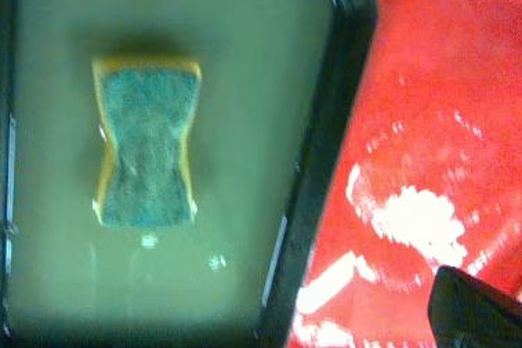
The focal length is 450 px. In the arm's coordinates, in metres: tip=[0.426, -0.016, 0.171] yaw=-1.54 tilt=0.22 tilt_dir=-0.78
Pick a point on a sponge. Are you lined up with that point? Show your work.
Sponge: at (145, 87)
Going straight down, the gripper lands at: (165, 112)
Offset right in the picture ≈ -0.010 m
Offset up in the picture ≈ 0.014 m
Picture right, in the arm's axes = (cos(yaw), sin(yaw)) = (cos(-1.54), sin(-1.54)) = (0.031, -1.000)
Picture up, in the arm's axes = (-sin(yaw), cos(yaw)) = (1.000, 0.031)
Move = offset right × picture right + offset up × picture up = -0.010 × (0.031, -1.000) + 0.014 × (1.000, 0.031) = (0.014, 0.010) m
New position = tip + move = (0.426, -0.016) + (0.014, 0.010) = (0.440, -0.006) m
Distance to move = √(0.014² + 0.010²) = 0.017 m
Lined up (within 0.02 m)? 0.017 < 0.02, so yes
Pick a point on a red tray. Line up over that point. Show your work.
Red tray: at (510, 60)
Going straight down, the gripper lands at: (165, 112)
Offset right in the picture ≈ 0.229 m
Offset up in the picture ≈ 0.021 m
Picture right, in the arm's axes = (cos(yaw), sin(yaw)) = (cos(-1.54), sin(-1.54)) = (0.031, -1.000)
Picture up, in the arm's axes = (-sin(yaw), cos(yaw)) = (1.000, 0.031)
Move = offset right × picture right + offset up × picture up = 0.229 × (0.031, -1.000) + 0.021 × (1.000, 0.031) = (0.028, -0.228) m
New position = tip + move = (0.426, -0.016) + (0.028, -0.228) = (0.454, -0.244) m
Distance to move = √(0.028² + (-0.228)²) = 0.230 m
Lined up already (within 0.02 m)? 0.230 ≥ 0.02, so no
